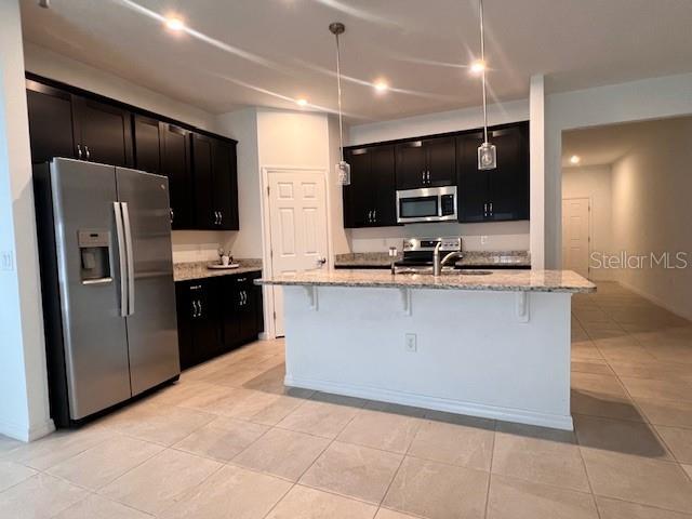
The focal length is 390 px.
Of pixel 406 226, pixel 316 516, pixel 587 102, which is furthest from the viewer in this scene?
pixel 406 226

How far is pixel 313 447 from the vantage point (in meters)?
2.25

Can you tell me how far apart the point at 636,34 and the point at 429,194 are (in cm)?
234

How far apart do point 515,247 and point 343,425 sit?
3.29 meters

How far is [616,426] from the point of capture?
2.37 meters

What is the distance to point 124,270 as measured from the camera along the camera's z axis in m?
2.74

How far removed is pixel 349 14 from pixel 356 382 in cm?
262

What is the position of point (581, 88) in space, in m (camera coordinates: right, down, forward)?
(2.53, -1.85, 4.16)

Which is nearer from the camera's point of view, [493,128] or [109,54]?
[109,54]

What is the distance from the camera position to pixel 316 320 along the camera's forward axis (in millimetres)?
3041

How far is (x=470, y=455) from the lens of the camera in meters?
2.11

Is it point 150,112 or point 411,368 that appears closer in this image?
point 411,368

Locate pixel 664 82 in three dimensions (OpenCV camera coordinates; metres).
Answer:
(3.25, -1.81, 3.95)

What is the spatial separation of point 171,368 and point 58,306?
3.34 ft

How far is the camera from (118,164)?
3289 mm

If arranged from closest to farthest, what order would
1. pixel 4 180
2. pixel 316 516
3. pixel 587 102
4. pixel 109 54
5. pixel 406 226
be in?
pixel 316 516, pixel 4 180, pixel 109 54, pixel 587 102, pixel 406 226

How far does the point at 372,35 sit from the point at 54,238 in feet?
8.59

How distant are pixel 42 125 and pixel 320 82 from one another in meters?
2.33

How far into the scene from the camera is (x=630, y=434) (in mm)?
2279

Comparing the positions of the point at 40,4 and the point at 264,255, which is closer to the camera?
the point at 40,4

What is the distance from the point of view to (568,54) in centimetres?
334

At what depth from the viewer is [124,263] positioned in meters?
2.74

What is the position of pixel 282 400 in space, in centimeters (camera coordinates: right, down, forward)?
(-47, 106, 290)
